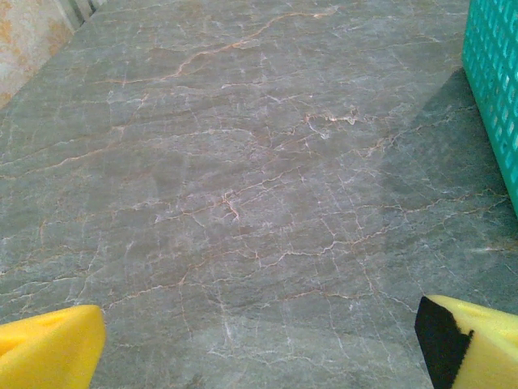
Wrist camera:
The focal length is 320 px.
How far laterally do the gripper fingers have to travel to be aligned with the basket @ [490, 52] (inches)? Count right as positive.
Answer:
5.7
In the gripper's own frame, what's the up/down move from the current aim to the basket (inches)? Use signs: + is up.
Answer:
2.6
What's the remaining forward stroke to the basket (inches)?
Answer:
6.0
